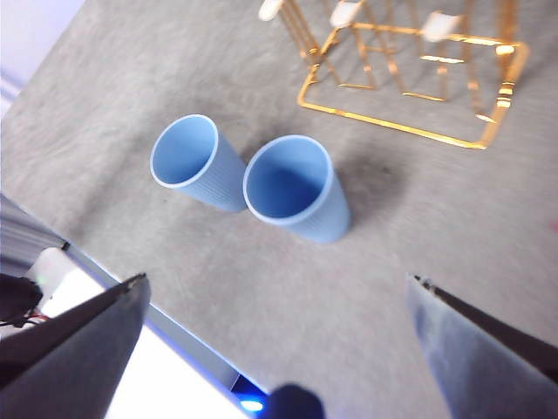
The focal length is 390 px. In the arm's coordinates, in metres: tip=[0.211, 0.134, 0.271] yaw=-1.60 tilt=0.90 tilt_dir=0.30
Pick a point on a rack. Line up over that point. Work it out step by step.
Rack: pixel (410, 71)
Spot straight below the gripper: (392, 361)
Error right in the picture: about 0.055 m
Error up in the picture: about 0.307 m
Picture right, in the arm's axes = (cos(yaw), sin(yaw)) = (cos(-1.60), sin(-1.60)) = (-0.029, -1.000)
Picture up, in the arm's axes = (-sin(yaw), cos(yaw)) = (1.000, -0.029)
Move = error right * picture right + error up * picture up = 0.055 * (-0.029, -1.000) + 0.307 * (1.000, -0.029) = (0.305, -0.064) m
Goal = tip + move = (0.211, 0.134) + (0.305, -0.064) = (0.516, 0.070) m
Distance to move = sqrt(0.305^2 + (-0.064)^2) = 0.312 m
Lined up to begin with (within 0.02 m)? 0.312 >= 0.02, so no
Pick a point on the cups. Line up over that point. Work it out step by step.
Cups: pixel (193, 161)
Spot straight below the gripper: (392, 361)
Error right in the picture: about -0.195 m
Error up in the picture: about 0.218 m
Picture right, in the arm's axes = (cos(yaw), sin(yaw)) = (cos(-1.60), sin(-1.60)) = (-0.029, -1.000)
Picture up, in the arm's axes = (-sin(yaw), cos(yaw)) = (1.000, -0.029)
Move = error right * picture right + error up * picture up = -0.195 * (-0.029, -1.000) + 0.218 * (1.000, -0.029) = (0.224, 0.189) m
Goal = tip + move = (0.211, 0.134) + (0.224, 0.189) = (0.435, 0.323) m
Distance to move = sqrt(0.224^2 + 0.189^2) = 0.293 m
Lined up to begin with (within 0.02 m)? 0.293 >= 0.02, so no
